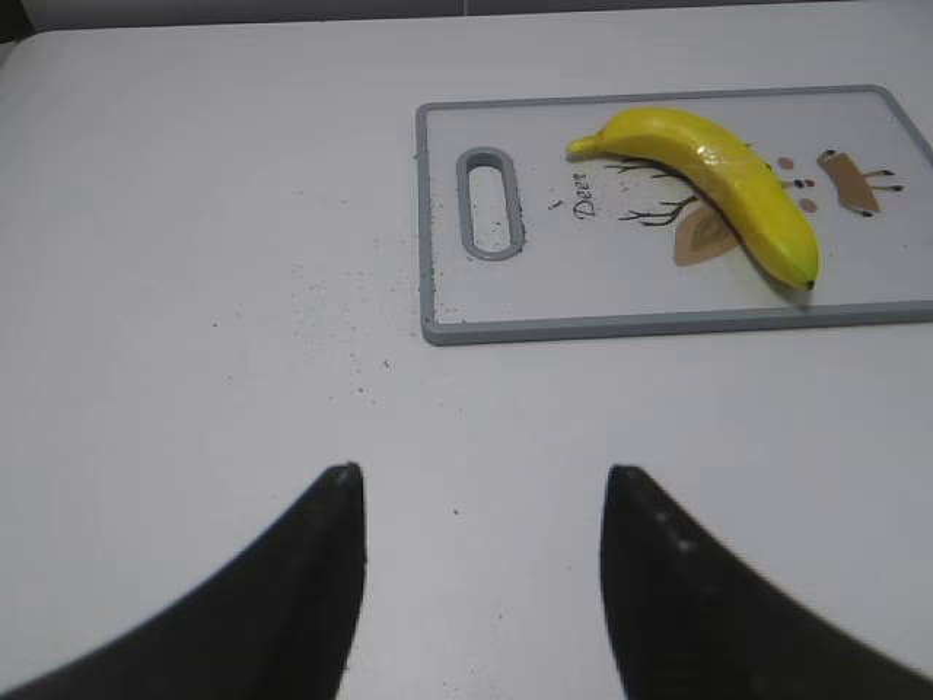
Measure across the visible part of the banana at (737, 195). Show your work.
Actual span ≈ 16.1 cm
Opposite edges: (609, 119), (817, 243)
Apparent span = √((817 - 609)² + (243 - 119)²) = 242 px
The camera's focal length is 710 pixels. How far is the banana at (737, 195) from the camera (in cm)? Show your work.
Distance = focal length × actual span / apparent span = 710 × 16.1 / 242 = 47.2 cm
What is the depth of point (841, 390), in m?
0.38
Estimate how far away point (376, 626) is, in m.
0.32
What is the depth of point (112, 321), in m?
0.43
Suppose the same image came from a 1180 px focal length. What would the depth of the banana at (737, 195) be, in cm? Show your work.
Distance = focal length × actual span / apparent span = 1180 × 16.1 / 242 = 78.5 cm
